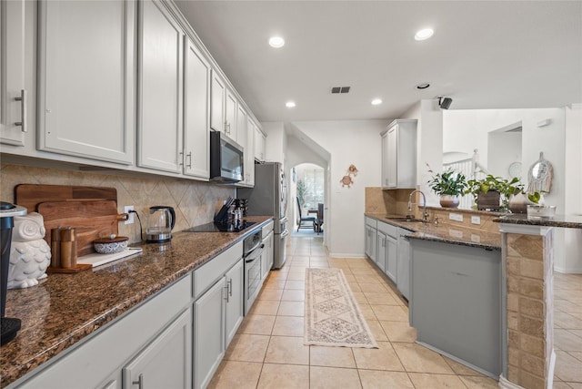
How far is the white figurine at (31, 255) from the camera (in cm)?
87.4
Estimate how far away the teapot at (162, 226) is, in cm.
182.2
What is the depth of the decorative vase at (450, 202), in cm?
315.4
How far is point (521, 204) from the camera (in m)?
1.95
